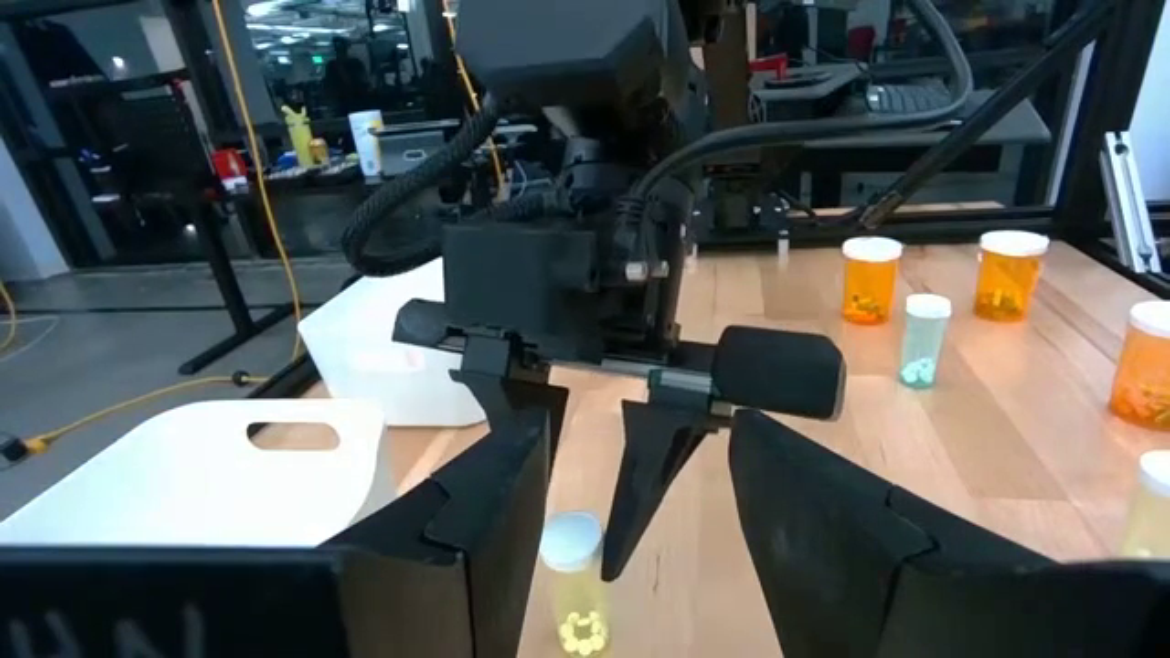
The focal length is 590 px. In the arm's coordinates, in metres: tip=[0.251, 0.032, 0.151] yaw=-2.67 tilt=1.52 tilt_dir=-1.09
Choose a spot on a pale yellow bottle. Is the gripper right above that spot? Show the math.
Pale yellow bottle: pixel (571, 538)
Going straight down, the gripper lands: below the image
Gap right in the image ~ -0.027 m
Gap up in the image ~ 0.100 m
Image right, in the arm's axes = (cos(yaw), sin(yaw)) = (cos(-2.67), sin(-2.67)) = (-0.891, -0.454)
Image up, in the arm's axes = (-sin(yaw), cos(yaw)) = (0.454, -0.891)
Move = gap right * image right + gap up * image up = -0.027 * (-0.891, -0.454) + 0.100 * (0.454, -0.891) = (0.069, -0.077) m
New position = tip + move = (0.251, 0.032) + (0.069, -0.077) = (0.320, -0.045) m
Length of the move = sqrt(0.069**2 + (-0.077)**2) = 0.103 m
Lined up (within 0.02 m)? 0.103 >= 0.02, so no
